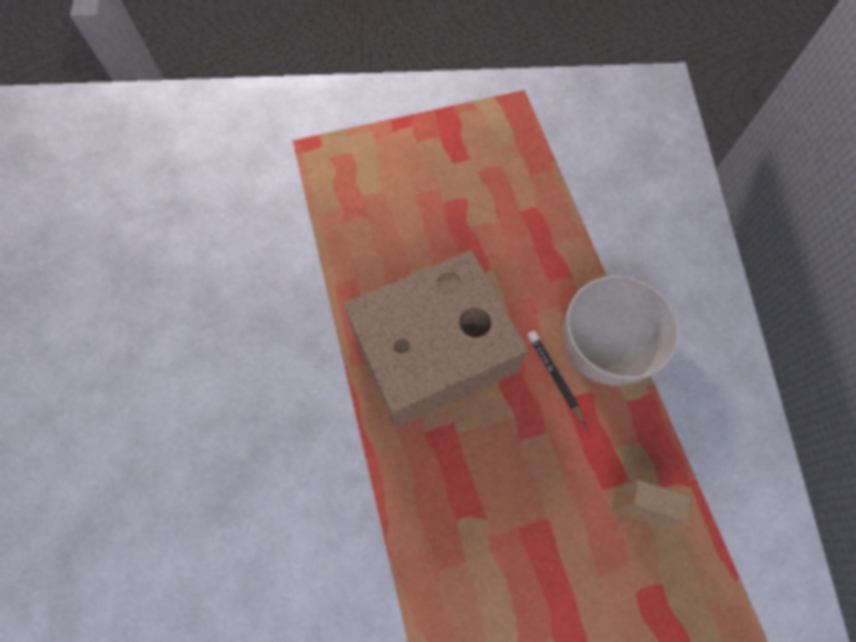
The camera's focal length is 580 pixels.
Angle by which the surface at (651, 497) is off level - 1 deg
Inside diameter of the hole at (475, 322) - 3.1 centimetres
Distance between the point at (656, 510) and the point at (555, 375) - 16.0 centimetres
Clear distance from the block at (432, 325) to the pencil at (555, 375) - 2.6 centimetres
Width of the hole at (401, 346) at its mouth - 1.6 centimetres
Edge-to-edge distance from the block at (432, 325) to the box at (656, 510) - 14.5 centimetres
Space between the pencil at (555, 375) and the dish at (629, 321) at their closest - 1.6 centimetres
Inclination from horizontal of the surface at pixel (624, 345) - 0 deg
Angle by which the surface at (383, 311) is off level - 0 deg
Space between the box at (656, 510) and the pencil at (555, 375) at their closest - 6.4 centimetres
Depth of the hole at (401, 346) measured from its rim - 0.7 centimetres
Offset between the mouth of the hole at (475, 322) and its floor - 3.9 centimetres
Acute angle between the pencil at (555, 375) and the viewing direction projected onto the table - 25 deg
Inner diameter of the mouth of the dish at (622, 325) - 10.5 centimetres
